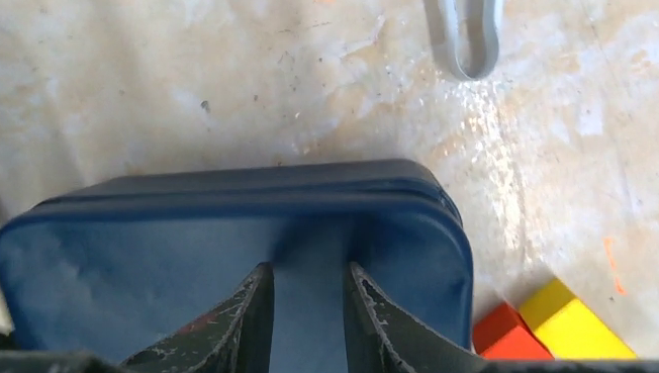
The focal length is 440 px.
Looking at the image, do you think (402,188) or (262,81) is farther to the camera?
(262,81)

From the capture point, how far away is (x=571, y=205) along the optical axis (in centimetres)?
20.7

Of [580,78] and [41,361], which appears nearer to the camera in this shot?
[41,361]

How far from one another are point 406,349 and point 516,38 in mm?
167

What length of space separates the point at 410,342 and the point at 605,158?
6.65 inches

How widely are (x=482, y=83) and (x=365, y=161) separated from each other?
0.208 ft

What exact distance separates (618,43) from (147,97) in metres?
0.218

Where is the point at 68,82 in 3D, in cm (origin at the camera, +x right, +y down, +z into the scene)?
(-13.4, -5.3, 22.3)

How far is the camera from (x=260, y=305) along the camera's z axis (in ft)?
0.360

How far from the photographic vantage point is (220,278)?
6.13 inches

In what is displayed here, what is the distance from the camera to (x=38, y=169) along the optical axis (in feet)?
0.767

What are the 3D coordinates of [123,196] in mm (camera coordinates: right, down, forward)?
(-82, 4, 172)

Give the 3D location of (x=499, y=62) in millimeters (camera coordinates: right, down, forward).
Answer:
(76, -55, 199)

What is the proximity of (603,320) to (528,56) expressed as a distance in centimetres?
13.5

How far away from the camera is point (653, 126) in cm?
19.7

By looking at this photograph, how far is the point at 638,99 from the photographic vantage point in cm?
19.5

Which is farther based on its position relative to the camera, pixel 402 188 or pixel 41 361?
pixel 402 188

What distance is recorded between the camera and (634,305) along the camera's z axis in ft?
0.697

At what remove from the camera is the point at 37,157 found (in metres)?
0.232

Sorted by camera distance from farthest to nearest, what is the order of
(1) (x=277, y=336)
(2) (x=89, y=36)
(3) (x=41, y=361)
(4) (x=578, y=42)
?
(2) (x=89, y=36), (4) (x=578, y=42), (1) (x=277, y=336), (3) (x=41, y=361)

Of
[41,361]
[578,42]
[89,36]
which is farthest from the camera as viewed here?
[89,36]

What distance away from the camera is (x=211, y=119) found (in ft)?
0.716

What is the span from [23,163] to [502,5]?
0.254 m
